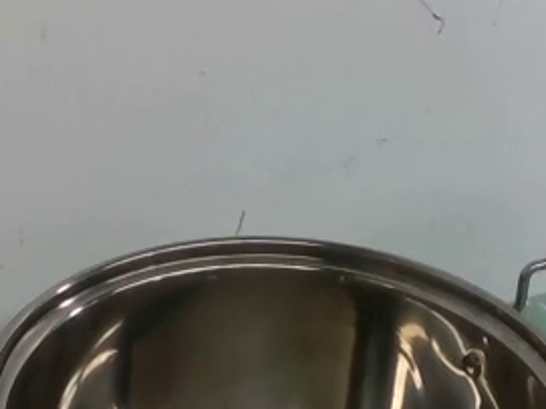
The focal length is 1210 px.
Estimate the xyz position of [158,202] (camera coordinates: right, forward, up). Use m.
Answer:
(-0.059, 0.628, 0.001)

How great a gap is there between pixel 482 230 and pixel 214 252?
9.12 inches

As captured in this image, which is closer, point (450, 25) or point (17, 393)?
point (17, 393)

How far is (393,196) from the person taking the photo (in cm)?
69.4

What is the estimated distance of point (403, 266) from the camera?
1.800 ft

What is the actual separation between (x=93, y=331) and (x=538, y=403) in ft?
0.647

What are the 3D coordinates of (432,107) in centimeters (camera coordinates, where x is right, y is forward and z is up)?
(8.7, 67.7, 5.3)

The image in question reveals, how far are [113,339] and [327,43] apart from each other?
7.52 inches

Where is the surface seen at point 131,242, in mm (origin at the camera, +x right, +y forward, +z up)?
(-73, 634, -20)

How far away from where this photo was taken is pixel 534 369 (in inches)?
19.46

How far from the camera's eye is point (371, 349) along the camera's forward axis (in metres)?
0.568

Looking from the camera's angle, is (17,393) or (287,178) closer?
(17,393)

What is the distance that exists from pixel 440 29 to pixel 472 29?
2.1cm

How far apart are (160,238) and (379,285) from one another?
139 millimetres

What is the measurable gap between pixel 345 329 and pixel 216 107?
0.133m

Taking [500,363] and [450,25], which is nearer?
[500,363]

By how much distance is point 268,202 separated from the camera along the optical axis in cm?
65.8

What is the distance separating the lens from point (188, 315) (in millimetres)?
566

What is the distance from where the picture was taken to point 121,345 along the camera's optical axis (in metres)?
0.553

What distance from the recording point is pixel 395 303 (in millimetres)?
554

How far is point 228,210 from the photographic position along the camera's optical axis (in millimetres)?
649
